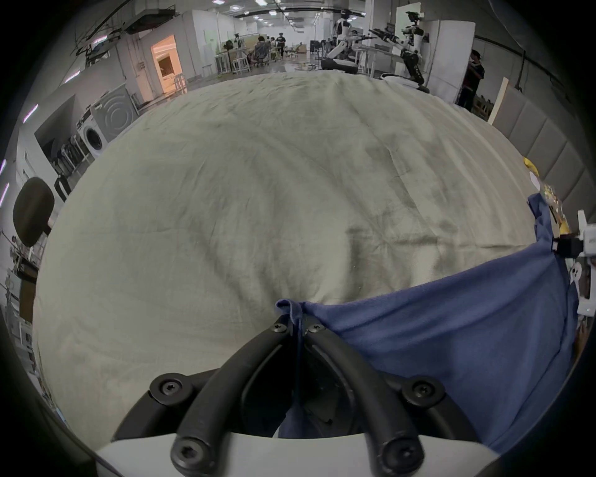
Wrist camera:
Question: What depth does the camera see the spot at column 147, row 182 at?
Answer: Estimated at 16.4 centimetres.

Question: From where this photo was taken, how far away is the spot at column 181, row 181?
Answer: Close to 15.5 centimetres.

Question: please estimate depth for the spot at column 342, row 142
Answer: It's 17.7 centimetres away.

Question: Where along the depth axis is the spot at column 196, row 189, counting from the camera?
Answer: Maybe 14.9 centimetres.

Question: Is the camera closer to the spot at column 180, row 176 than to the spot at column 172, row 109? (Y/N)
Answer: Y.

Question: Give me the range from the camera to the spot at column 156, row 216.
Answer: The camera is 13.6 centimetres from the spot at column 156, row 216.

